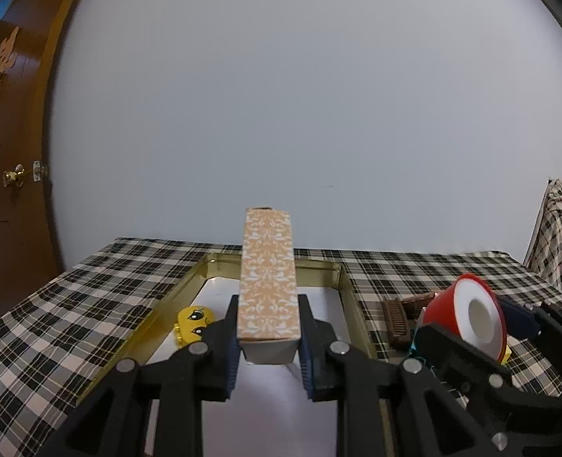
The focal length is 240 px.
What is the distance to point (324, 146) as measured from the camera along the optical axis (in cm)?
45.8

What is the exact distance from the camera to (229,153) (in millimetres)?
466

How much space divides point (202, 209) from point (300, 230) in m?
0.21

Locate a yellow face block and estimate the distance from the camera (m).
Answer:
(193, 323), 0.201 m

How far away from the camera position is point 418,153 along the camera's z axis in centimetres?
45.1

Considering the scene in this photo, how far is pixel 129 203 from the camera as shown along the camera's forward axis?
0.50 meters

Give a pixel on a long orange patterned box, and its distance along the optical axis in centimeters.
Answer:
[268,283], 10.1 centimeters

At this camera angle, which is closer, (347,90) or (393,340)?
(393,340)

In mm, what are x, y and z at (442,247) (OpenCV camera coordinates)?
(406, 41, 508)

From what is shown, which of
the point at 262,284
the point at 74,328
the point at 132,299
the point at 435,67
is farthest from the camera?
the point at 435,67

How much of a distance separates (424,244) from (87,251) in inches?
35.76

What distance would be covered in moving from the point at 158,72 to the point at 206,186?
30.2 cm

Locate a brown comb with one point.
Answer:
[396,321]

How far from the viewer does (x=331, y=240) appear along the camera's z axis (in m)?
0.51

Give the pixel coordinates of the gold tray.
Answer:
(349, 293)

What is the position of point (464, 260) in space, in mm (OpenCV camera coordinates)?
(457, 71, 469)

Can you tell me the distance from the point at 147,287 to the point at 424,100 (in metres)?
0.65

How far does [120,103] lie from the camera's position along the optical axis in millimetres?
429

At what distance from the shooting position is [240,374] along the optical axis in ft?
0.59

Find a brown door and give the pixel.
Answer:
(11, 169)

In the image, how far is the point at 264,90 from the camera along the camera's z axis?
0.43 metres

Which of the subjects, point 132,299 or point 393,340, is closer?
point 393,340
